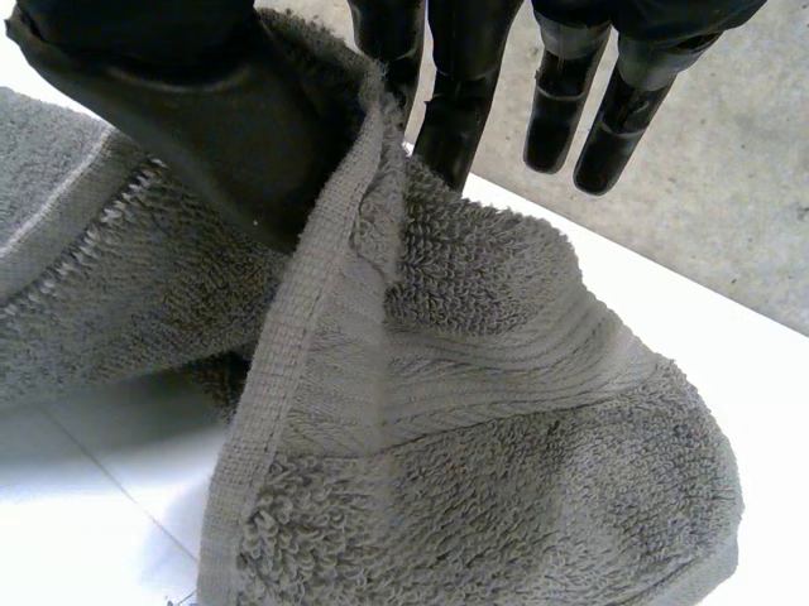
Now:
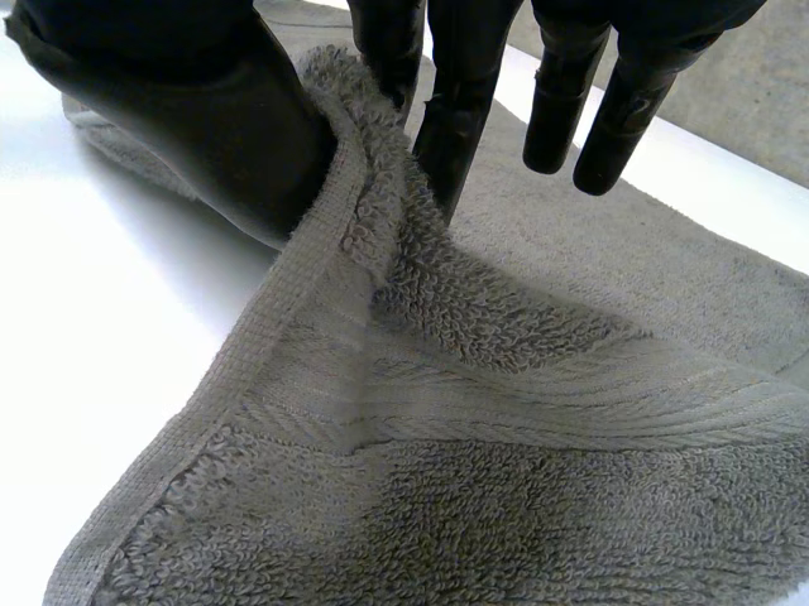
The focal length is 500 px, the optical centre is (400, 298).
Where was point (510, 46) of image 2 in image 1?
hidden
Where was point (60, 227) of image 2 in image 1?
out of view
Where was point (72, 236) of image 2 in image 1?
out of view
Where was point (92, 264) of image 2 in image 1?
out of view
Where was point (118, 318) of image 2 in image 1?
out of view
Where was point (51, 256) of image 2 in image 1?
out of view
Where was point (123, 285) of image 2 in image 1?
out of view
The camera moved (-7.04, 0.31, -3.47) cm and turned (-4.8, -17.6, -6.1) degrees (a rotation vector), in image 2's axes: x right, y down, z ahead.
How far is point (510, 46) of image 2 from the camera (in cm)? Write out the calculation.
Same point in image 1: hidden, so can't triangulate
Depth: about 73.2 cm
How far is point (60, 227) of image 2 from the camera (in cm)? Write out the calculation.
Same point in image 1: out of view, so can't triangulate
Depth: about 33.5 cm
